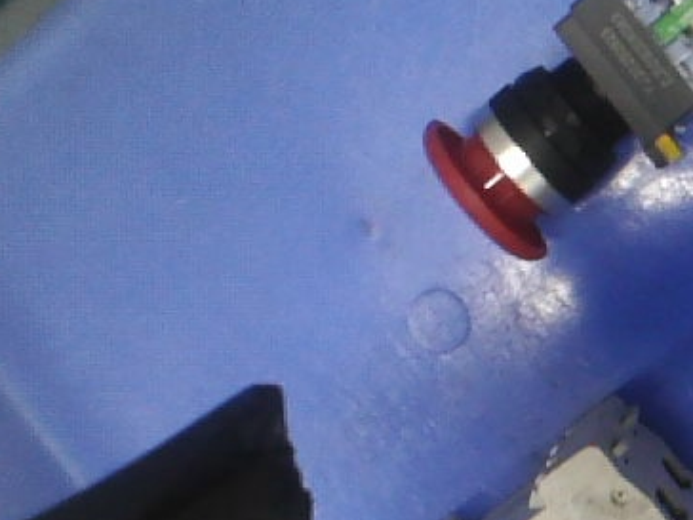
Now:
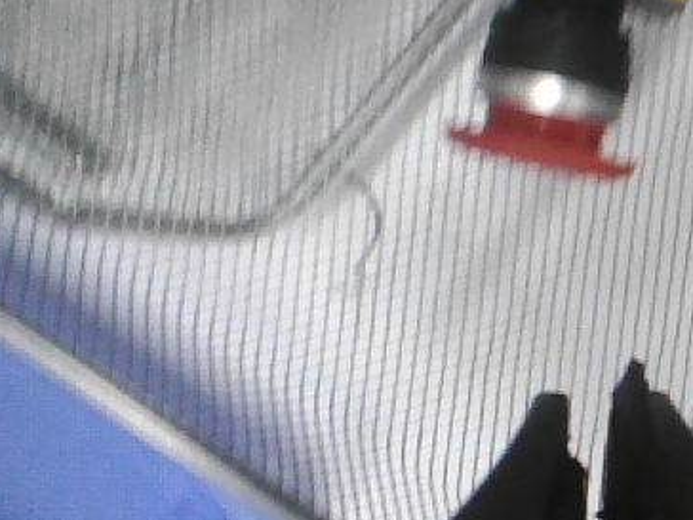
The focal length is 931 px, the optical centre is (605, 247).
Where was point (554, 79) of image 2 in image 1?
moved
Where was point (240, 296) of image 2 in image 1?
out of view
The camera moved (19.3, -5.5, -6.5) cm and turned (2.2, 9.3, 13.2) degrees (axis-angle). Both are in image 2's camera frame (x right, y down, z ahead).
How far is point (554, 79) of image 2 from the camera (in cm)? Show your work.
In image 1: it moved, so can't triangulate
Depth by eye ≈ 17.0 cm
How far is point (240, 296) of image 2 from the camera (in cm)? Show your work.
In image 1: out of view, so can't triangulate
Depth by eye ≈ 28.6 cm
